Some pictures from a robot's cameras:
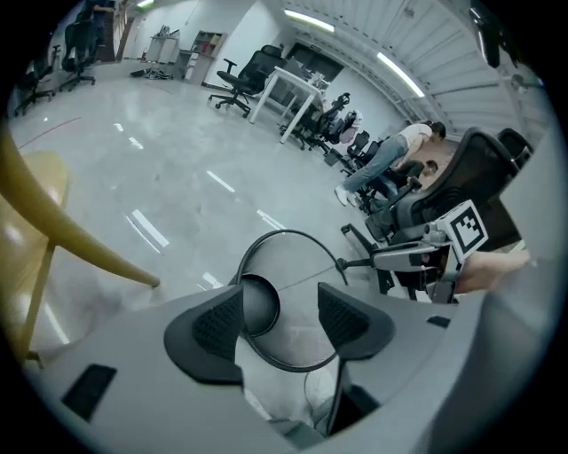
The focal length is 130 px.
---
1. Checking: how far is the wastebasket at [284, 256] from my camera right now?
About 21.4 inches from the camera.
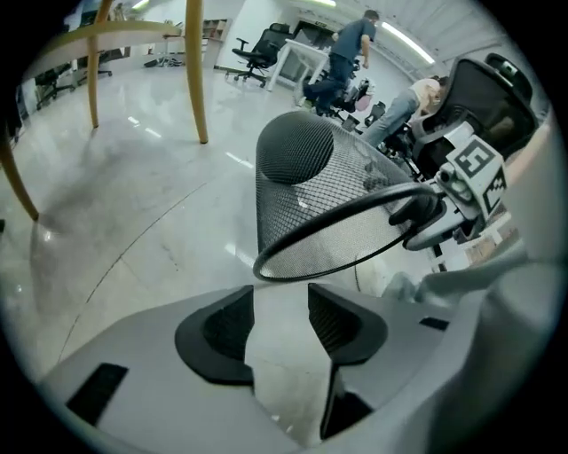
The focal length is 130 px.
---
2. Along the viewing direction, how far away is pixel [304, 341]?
Close to 7.5 inches.
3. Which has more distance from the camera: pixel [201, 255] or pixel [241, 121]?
Pixel [241, 121] is the farther one.
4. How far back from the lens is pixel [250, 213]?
10.9 inches or so.
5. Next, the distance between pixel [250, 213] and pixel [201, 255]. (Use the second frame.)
Just about 5.0 inches.
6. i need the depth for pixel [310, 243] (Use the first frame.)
Maybe 26.7 inches.
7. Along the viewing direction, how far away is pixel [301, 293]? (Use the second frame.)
9.3 inches or so.
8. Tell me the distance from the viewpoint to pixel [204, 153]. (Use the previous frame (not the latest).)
Maybe 25.4 inches.
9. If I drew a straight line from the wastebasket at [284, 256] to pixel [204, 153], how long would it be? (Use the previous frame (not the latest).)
I'd say 28.0 inches.
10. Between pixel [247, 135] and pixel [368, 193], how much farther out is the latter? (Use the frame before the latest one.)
It's 28.2 inches deeper.
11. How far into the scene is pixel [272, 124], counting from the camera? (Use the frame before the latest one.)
76.5 inches from the camera.
